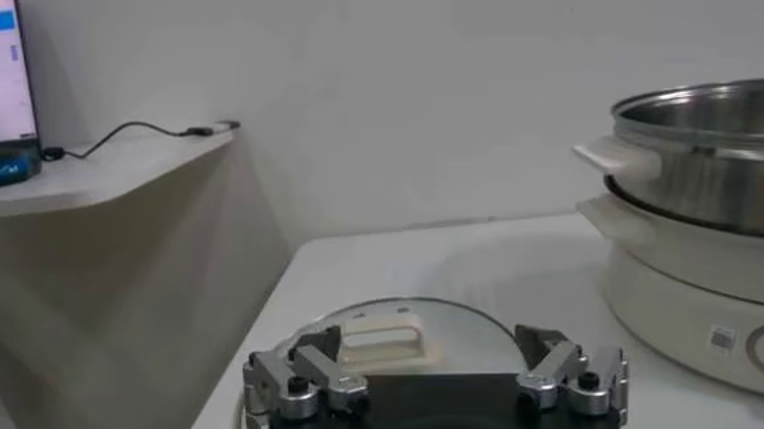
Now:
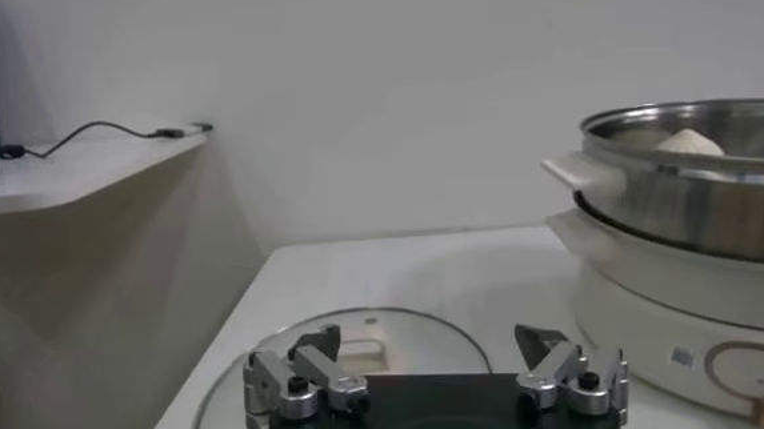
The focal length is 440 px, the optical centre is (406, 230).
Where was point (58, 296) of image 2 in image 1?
[98, 292]
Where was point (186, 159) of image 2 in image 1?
[216, 156]
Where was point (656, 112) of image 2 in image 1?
[690, 94]
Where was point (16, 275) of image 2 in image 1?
[59, 272]
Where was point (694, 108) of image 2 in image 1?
[729, 89]
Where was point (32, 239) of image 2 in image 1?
[73, 237]
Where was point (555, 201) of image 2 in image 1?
[586, 187]
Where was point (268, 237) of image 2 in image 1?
[296, 231]
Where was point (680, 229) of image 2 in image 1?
[719, 211]
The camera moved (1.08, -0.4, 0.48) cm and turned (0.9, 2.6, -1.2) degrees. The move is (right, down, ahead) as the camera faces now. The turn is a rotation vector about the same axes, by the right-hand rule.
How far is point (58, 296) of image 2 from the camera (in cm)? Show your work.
Match in image 1: (98, 292)
Lens distortion: small
Corrected for the turn = (98, 292) rotated by (-0.9, -2.6, 1.2) degrees = (65, 294)
Disparity in x = 65 - 58 = 7 px, too small to triangulate
Depth by eye: about 83.4 cm
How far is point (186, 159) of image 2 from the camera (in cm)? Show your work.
Match in image 1: (216, 156)
Lens distortion: small
Corrected for the turn = (216, 156) rotated by (-0.9, -2.6, 1.2) degrees = (194, 157)
Disparity in x = 194 - 186 = 8 px, too small to triangulate
Depth by eye: about 73.6 cm
